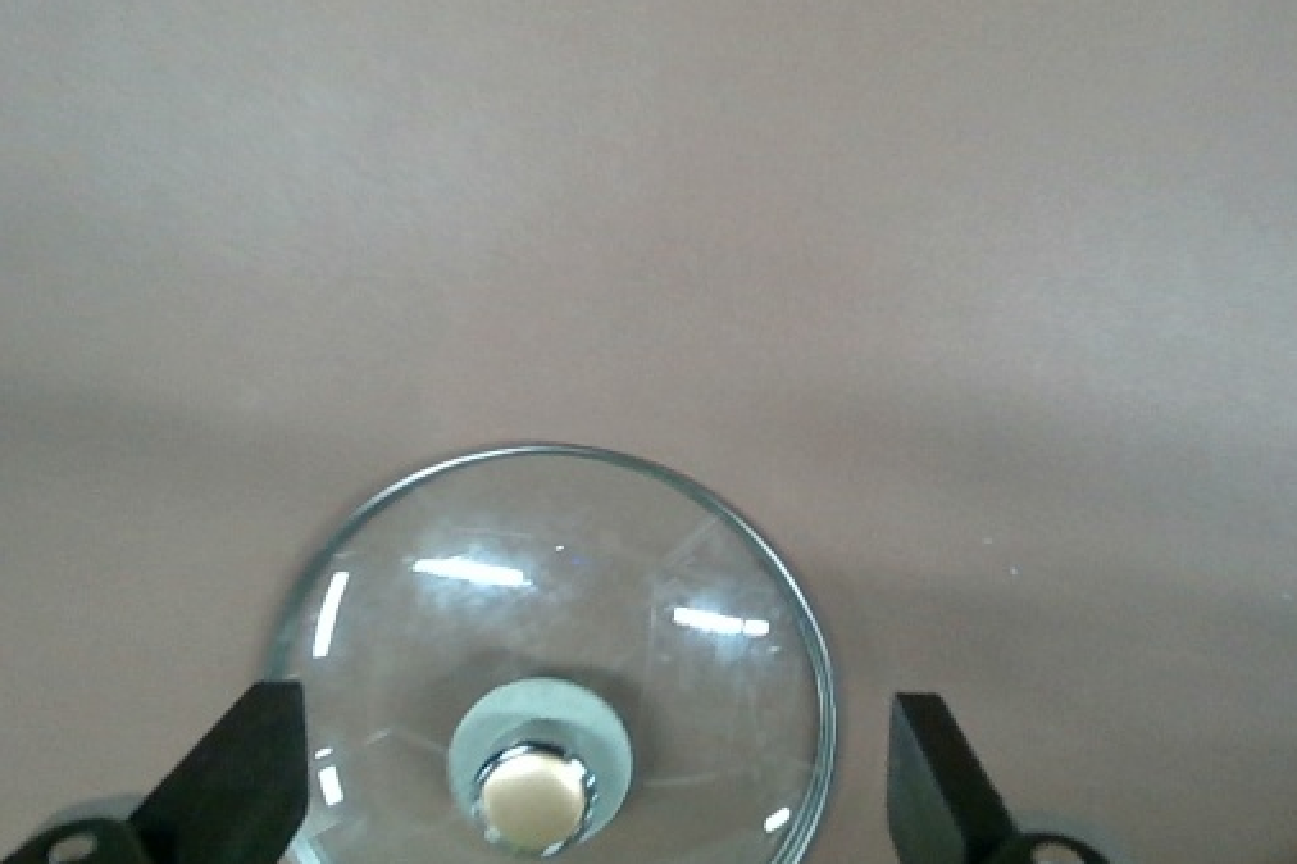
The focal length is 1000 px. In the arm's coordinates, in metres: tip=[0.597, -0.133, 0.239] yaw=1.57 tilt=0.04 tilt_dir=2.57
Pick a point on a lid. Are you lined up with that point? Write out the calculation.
Lid: at (549, 706)
Going straight down, the gripper lands at: (624, 490)
Offset right in the image ≈ -0.029 m
Offset up in the image ≈ -0.076 m
Image right, in the arm's axes = (cos(yaw), sin(yaw)) = (cos(1.57), sin(1.57)) = (0.001, 1.000)
Image up, in the arm's axes = (-sin(yaw), cos(yaw)) = (-1.000, 0.001)
Move = offset right · image right + offset up · image up = -0.029 · (0.001, 1.000) + (-0.076) · (-1.000, 0.001) = (0.076, -0.029) m
Target = tip + move = (0.597, -0.133) + (0.076, -0.029) = (0.673, -0.162) m
Distance to move = √(0.076² + (-0.029)²) = 0.081 m
Lined up (within 0.02 m)? 0.081 ≥ 0.02, so no
